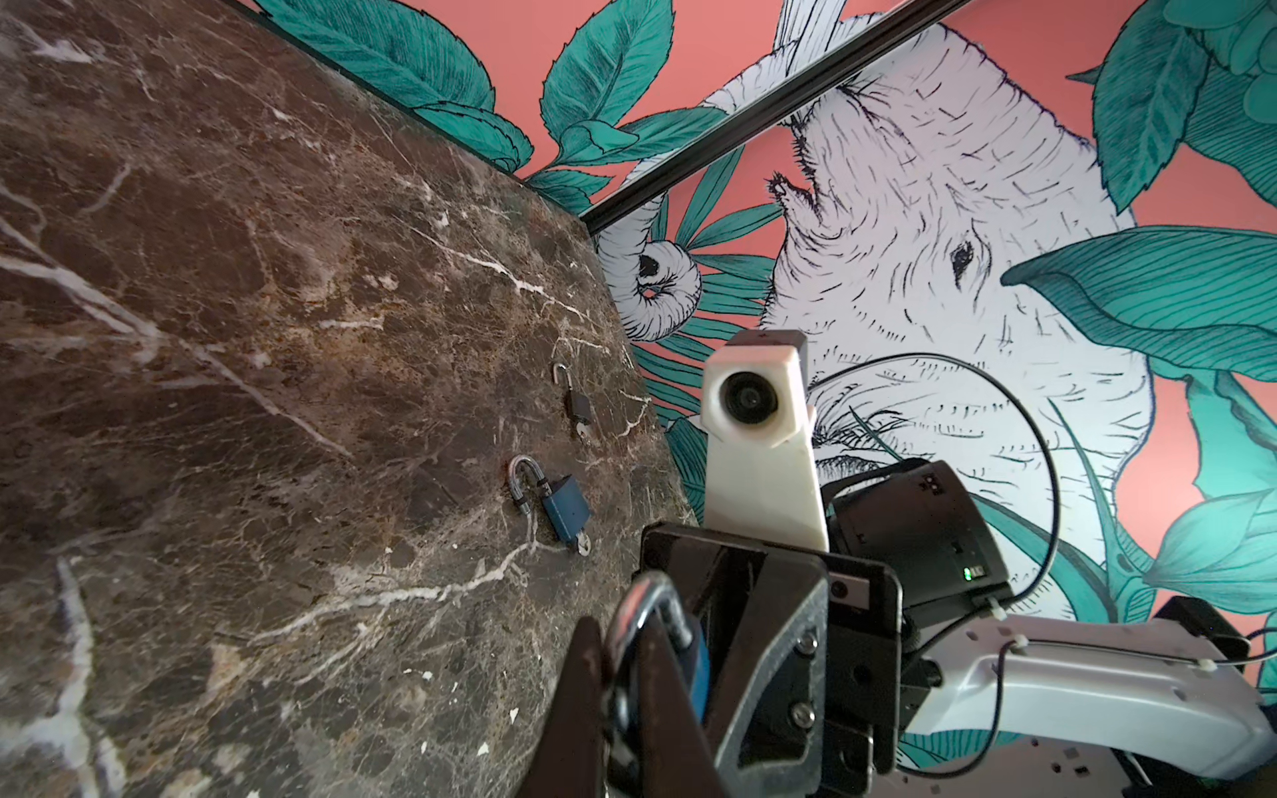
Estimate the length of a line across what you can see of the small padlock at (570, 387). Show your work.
True size ~ 7.6 cm
Edge pixels: (560, 362), (588, 430)
Size in pixels = sqrt((588 - 560)**2 + (430 - 362)**2) = 74 px
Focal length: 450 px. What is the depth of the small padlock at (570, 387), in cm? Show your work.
Distance = focal length * true size / size in pixels = 450 * 7.6 / 74 = 46.2 cm
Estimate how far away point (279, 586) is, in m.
0.195
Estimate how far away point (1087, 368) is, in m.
0.582
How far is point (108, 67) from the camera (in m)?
0.208
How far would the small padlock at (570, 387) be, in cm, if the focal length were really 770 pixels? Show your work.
Distance = focal length * true size / size in pixels = 770 * 7.6 / 74 = 79.1 cm
